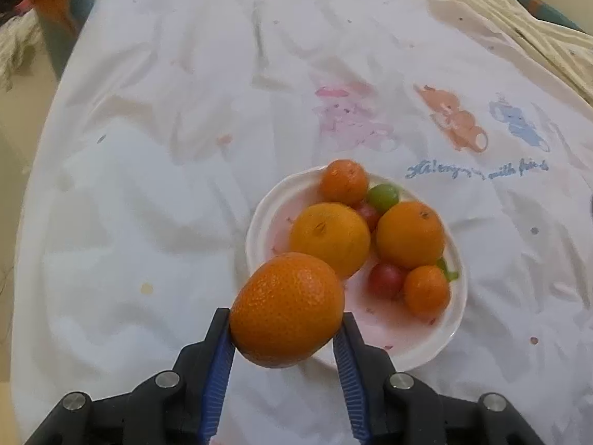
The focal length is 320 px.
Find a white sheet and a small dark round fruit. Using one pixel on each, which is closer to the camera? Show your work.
White sheet: pixel (204, 84), depth ≈ 35.5 cm
Small dark round fruit: pixel (386, 279), depth ≈ 24.9 cm
Depths: 24.9 < 35.5
Closer to the camera: small dark round fruit
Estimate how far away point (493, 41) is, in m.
0.56
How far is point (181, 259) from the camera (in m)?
0.24
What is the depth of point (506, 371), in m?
0.22
